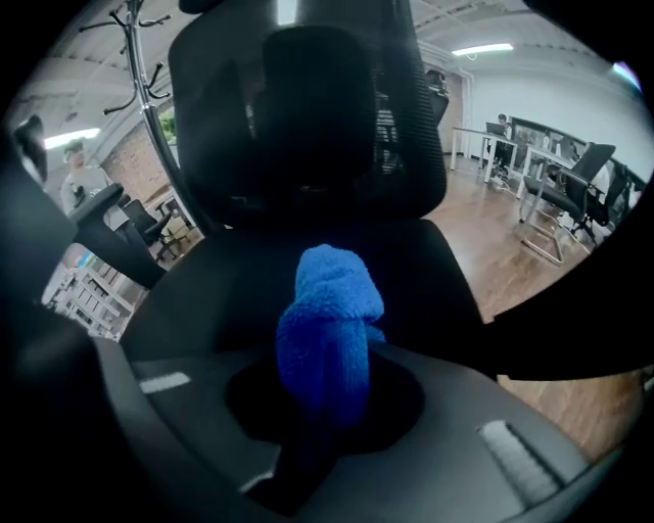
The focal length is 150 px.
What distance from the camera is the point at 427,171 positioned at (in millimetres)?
175

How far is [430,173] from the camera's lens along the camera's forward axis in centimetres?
17.5

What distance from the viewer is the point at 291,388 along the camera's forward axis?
0.206 feet

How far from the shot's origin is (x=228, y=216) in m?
0.294

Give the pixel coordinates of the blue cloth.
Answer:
(328, 336)

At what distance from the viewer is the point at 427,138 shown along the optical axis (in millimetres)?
143
